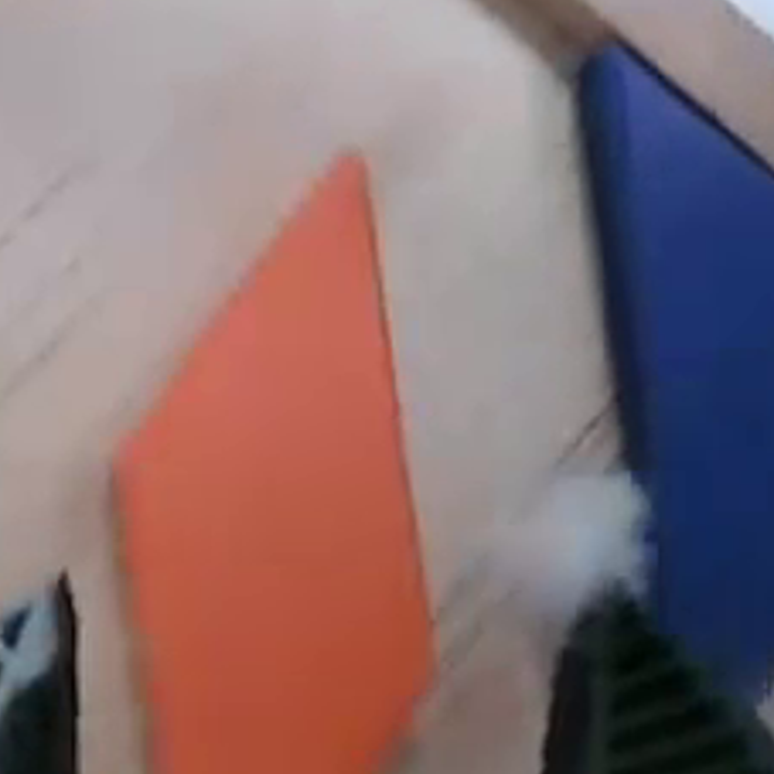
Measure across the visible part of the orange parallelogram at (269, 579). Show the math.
Actual size ≈ 2.8 cm
Edges: (122, 599), (420, 559)
Apparent size = √((420 - 122)² + (599 - 559)²) = 301 px
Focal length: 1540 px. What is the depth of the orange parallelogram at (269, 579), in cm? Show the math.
Depth = focal length · actual size / apparent size = 1540 · 2.8 / 301 = 14.3 cm
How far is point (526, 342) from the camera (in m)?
0.15
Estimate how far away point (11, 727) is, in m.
0.11
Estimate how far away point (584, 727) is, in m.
0.11
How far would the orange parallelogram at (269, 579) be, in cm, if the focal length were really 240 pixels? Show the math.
Depth = focal length · actual size / apparent size = 240 · 2.8 / 301 = 2.2 cm
